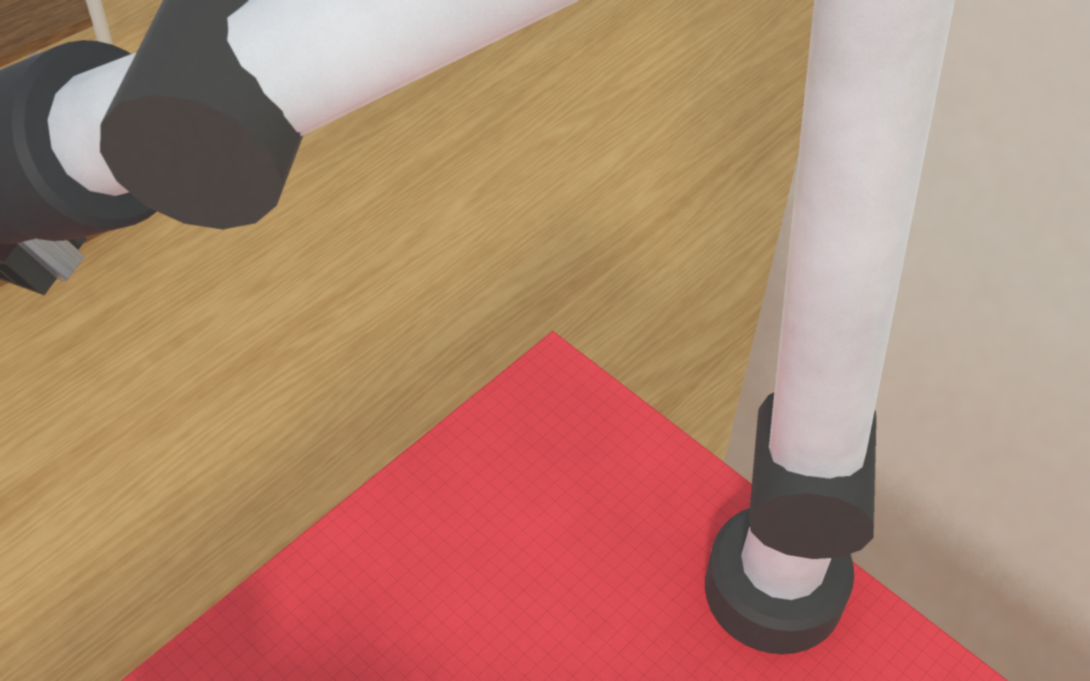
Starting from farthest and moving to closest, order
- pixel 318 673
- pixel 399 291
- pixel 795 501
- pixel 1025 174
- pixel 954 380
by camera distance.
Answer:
1. pixel 399 291
2. pixel 954 380
3. pixel 1025 174
4. pixel 318 673
5. pixel 795 501

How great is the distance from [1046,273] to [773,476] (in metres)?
0.384

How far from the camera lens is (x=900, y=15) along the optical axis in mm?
440

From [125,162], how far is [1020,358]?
734mm

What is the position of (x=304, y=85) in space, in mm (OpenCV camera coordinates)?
(-72, -77, 432)

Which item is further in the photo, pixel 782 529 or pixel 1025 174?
pixel 1025 174

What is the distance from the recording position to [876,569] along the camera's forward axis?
129.7 centimetres

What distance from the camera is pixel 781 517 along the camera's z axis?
656 mm

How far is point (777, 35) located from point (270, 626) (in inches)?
64.15

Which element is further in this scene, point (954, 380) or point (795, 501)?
point (954, 380)

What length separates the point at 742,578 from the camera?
74.0cm

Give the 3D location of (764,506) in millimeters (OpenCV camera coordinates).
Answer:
(99, 75, 652)

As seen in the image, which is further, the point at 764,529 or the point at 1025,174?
the point at 1025,174

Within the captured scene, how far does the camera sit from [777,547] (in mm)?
678

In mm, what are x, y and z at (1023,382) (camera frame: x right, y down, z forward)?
(339, 30, 1021)

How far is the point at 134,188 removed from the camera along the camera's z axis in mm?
452

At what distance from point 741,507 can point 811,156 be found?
342mm

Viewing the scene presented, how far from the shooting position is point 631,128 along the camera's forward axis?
2045 millimetres

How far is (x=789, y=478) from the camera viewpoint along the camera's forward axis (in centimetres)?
64.6

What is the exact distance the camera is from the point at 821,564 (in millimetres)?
711

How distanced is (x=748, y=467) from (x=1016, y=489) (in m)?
0.307

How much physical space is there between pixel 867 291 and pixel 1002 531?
26.02 inches

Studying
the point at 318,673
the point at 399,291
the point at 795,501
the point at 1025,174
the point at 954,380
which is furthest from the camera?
the point at 399,291
